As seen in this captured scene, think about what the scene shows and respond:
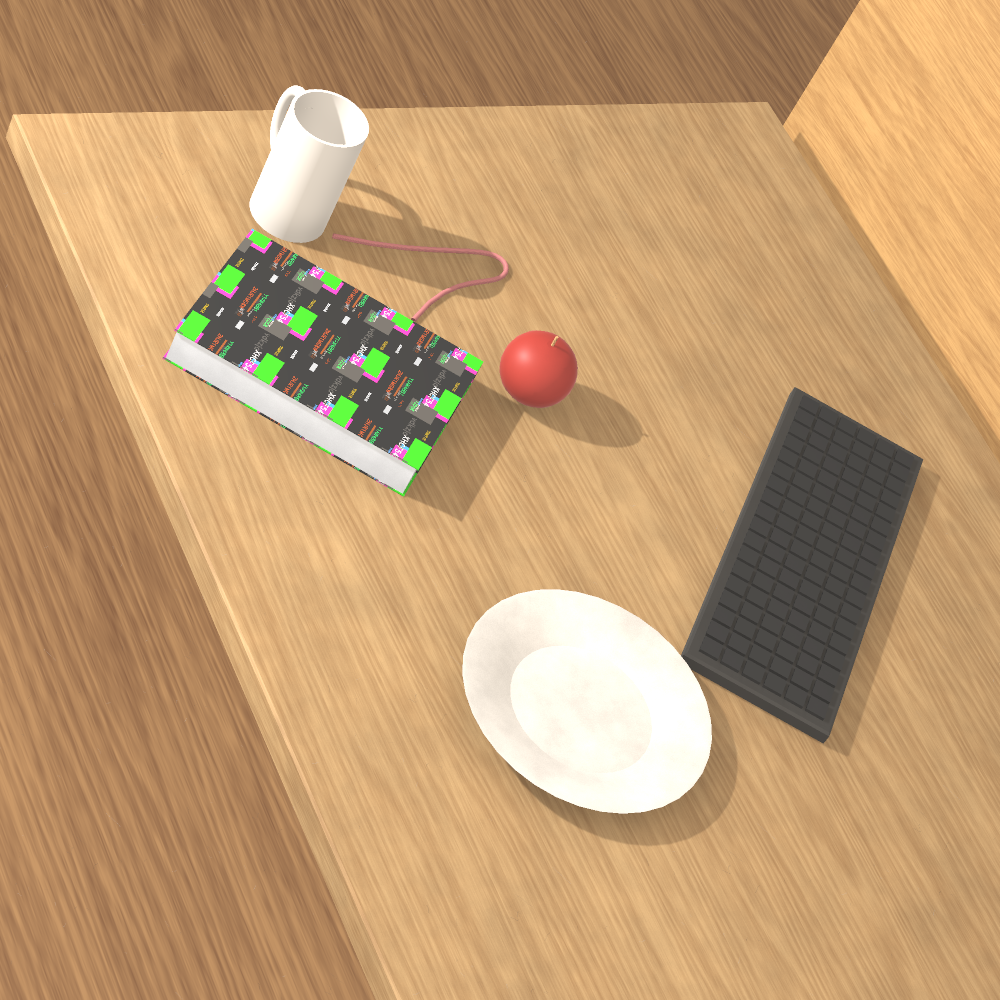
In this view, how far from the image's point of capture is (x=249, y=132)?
7.167 ft

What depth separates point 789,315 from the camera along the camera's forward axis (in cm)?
230.5

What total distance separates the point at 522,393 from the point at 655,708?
0.979ft

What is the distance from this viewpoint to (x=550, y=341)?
2067mm

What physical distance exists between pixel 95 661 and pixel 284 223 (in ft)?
3.067

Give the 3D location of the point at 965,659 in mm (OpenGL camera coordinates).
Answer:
(385, -132, -2101)

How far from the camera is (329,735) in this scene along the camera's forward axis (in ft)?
5.907

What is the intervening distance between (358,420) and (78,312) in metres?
1.348

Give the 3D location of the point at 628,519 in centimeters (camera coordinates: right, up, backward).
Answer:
(10.4, -1.6, -205.6)

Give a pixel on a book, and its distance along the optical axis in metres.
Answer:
(324, 361), 1.990 metres

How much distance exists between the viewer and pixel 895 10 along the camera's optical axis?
2417mm

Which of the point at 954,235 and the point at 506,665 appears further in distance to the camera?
the point at 954,235

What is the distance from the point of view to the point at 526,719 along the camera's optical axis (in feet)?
6.147

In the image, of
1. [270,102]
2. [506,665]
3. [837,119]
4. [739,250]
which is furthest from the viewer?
[270,102]

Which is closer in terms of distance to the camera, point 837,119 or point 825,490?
point 825,490

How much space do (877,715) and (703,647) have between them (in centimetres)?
16.1

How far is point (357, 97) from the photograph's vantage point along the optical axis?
3.720 metres

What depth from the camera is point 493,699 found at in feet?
6.118
